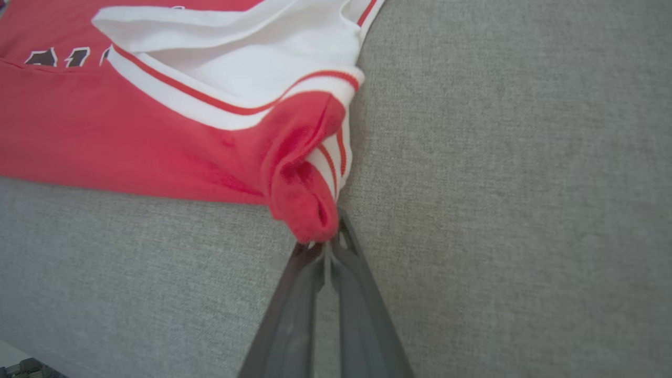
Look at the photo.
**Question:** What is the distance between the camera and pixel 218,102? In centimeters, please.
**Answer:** ~12.3 cm

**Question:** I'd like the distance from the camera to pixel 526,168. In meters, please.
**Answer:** ~0.101 m

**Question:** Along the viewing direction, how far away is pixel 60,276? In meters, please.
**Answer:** ~0.133 m

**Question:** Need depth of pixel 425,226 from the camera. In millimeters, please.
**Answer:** ~101 mm

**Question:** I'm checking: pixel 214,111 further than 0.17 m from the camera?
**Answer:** nope

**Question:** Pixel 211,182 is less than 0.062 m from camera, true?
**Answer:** nope

